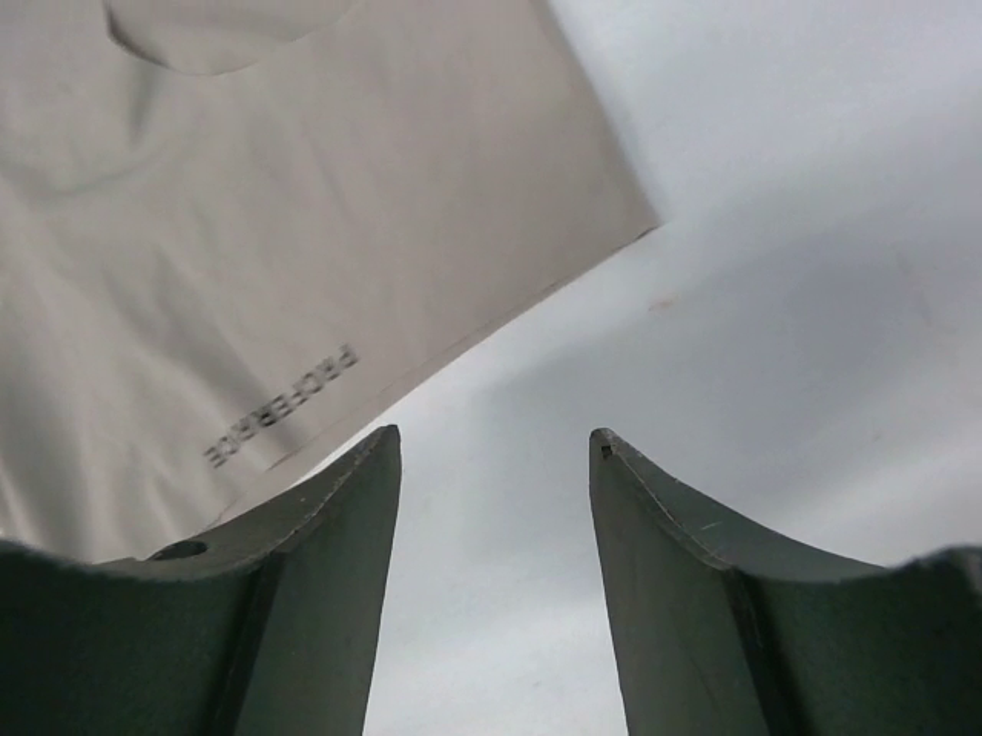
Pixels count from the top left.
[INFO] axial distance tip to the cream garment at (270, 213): 0.094 m
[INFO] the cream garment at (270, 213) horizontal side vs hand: Left
